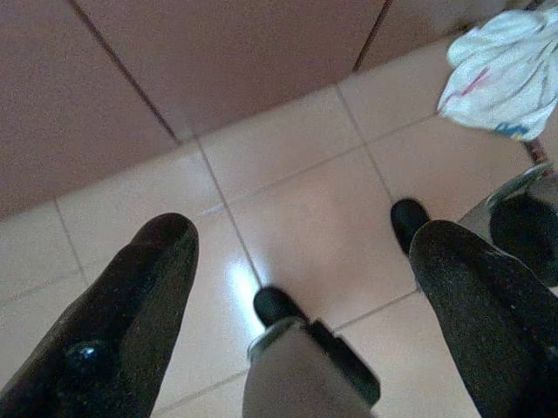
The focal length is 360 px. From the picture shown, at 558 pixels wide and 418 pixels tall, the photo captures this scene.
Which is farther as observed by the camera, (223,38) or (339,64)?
(339,64)

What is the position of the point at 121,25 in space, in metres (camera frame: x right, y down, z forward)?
(-0.148, -0.169, 0.323)

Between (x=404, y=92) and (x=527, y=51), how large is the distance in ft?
0.78

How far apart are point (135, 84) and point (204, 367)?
48.8 centimetres

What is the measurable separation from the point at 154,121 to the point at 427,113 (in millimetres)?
502

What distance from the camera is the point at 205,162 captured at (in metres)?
0.67

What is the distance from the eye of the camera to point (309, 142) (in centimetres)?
67.8

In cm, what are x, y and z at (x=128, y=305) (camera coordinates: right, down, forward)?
(-2.7, 1.7, 6.3)

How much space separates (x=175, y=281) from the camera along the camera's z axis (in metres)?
0.08

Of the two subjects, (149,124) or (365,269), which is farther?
(365,269)

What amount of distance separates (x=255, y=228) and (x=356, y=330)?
267mm

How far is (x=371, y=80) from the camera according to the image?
0.69 m

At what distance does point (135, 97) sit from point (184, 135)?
188 millimetres

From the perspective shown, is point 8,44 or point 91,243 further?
point 91,243

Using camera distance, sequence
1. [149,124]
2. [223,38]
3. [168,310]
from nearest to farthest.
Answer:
[168,310]
[223,38]
[149,124]

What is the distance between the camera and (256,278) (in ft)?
2.15

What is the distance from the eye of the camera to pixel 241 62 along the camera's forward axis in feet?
1.55

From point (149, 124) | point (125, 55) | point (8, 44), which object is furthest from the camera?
point (149, 124)

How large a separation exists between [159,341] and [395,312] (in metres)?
0.65

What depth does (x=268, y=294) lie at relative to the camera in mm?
643

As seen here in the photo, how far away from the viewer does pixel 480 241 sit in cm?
8.3

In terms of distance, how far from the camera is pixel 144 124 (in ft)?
1.70

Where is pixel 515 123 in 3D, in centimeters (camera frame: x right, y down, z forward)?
(45.8, -16.6, 68.5)
